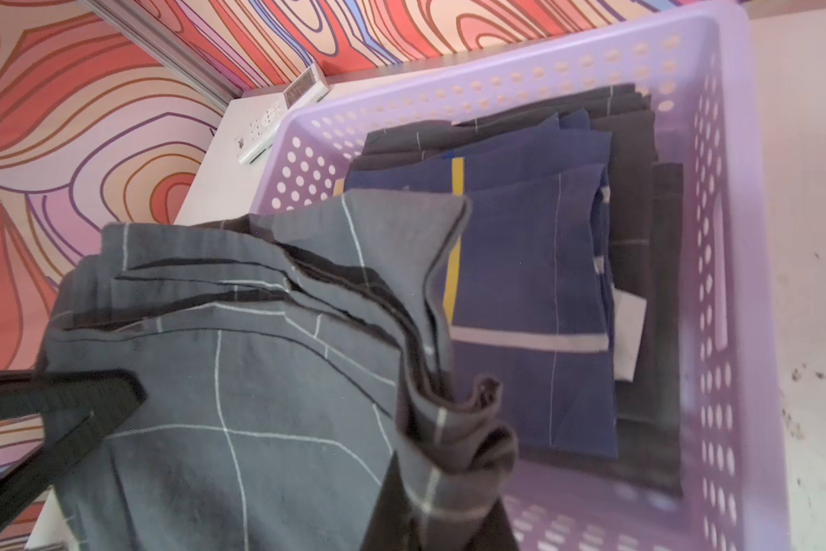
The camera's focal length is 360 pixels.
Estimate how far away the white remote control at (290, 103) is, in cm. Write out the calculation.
True span ≈ 15.8 cm
Edges: (236, 154), (322, 74)
Span in pixels = √((322 − 236)² + (154 − 74)²) = 117 px
Distance from the camera = focal length × true span / span in pixels = 360 × 15.8 / 117 = 48.6 cm
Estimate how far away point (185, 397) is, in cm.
16.8
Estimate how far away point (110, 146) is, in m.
0.512
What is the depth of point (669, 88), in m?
0.222
